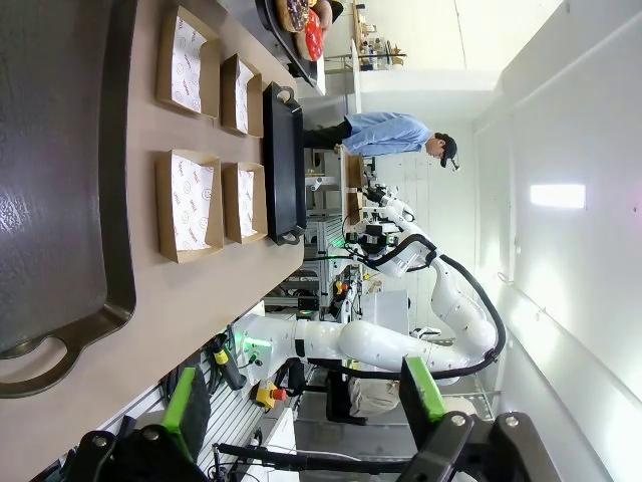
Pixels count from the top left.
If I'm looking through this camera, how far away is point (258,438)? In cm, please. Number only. 107.5
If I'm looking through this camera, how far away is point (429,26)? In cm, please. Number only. 384.3
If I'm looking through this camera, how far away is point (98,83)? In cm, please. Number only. 31.0
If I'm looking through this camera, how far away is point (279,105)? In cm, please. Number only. 86.9
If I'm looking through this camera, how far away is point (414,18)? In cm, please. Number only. 386.7
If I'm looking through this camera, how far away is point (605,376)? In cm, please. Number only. 175.9
